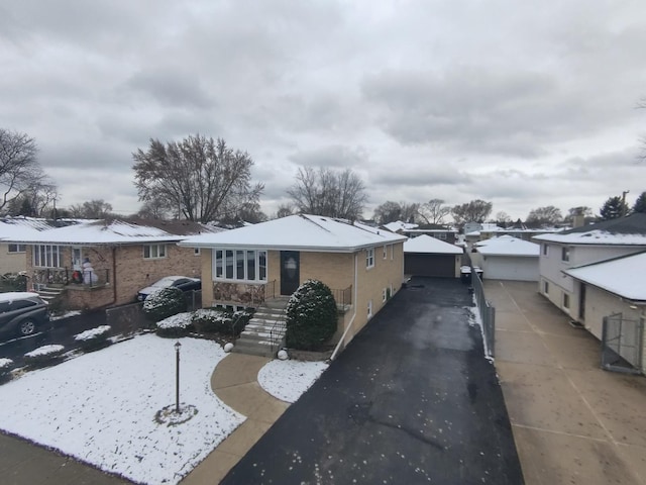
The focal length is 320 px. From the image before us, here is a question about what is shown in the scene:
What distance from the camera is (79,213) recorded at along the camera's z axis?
78625 mm

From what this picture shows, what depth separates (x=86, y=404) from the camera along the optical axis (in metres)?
7.41

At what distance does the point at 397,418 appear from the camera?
6.92 m

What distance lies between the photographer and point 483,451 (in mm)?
5891

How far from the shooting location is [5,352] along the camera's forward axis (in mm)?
10922

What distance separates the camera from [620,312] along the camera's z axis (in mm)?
10453

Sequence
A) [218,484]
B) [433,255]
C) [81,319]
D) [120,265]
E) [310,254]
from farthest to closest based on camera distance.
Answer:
[433,255]
[120,265]
[81,319]
[310,254]
[218,484]

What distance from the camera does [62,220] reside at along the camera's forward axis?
1152 inches

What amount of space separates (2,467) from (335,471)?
5.69 metres

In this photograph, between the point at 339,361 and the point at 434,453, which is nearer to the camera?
the point at 434,453

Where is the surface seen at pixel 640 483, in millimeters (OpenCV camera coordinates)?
(5139, 3897, 5168)

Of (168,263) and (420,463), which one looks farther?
(168,263)

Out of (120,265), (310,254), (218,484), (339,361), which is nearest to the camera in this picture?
(218,484)

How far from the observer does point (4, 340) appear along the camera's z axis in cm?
1205

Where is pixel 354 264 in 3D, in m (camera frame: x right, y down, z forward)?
(1.22, 0.83, 12.22)

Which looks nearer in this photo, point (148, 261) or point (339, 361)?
point (339, 361)

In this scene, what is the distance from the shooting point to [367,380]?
28.8ft

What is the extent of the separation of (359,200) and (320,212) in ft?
27.7

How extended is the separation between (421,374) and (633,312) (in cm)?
677

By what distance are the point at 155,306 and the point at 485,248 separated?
84.3ft

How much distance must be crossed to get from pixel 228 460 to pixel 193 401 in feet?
7.73

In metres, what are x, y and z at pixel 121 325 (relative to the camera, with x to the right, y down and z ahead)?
(-7.99, 3.31, 12.67)

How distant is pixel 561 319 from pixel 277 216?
63366 millimetres
